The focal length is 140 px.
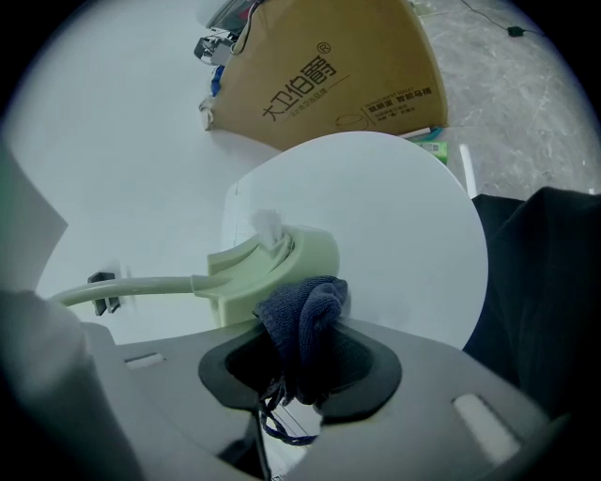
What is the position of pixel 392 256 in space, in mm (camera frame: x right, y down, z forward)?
(81, 11, 112)

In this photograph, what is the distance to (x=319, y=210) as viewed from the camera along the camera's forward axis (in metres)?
0.174

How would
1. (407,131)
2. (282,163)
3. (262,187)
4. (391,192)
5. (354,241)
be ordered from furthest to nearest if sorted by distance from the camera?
(407,131), (262,187), (282,163), (354,241), (391,192)

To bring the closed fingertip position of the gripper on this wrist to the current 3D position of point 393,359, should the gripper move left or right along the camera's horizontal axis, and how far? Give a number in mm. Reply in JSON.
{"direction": "right", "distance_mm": 47}

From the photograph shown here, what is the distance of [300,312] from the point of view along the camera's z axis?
0.088 metres

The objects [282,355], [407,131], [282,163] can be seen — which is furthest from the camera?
[407,131]

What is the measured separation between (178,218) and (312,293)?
2.309 feet

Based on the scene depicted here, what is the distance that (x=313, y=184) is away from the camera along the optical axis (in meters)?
0.183

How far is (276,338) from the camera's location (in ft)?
0.252

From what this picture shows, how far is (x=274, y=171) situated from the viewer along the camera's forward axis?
10.08 inches

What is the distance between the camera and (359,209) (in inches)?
5.38

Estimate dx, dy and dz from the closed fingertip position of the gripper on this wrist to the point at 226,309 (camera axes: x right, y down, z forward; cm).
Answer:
(-5.6, 0.3, 0.1)

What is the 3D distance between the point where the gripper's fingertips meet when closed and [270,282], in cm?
2.9

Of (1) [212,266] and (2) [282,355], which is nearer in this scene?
(2) [282,355]

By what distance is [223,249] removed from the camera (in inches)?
20.86

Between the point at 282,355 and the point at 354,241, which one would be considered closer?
the point at 282,355

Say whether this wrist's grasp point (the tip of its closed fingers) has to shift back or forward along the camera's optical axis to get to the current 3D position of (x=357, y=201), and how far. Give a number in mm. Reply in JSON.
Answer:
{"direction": "forward", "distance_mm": 32}

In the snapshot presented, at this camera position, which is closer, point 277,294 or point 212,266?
point 277,294

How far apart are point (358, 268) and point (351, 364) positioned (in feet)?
0.291

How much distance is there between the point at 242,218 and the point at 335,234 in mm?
304

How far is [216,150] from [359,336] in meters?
0.831

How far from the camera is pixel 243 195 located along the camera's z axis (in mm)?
378

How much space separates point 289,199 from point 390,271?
173 mm

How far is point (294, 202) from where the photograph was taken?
21.1cm

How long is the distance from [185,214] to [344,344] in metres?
0.735

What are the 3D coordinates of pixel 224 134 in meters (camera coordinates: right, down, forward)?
(-0.382, -0.553, 0.560)

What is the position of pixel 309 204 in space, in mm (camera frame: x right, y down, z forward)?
(12, -54, 188)
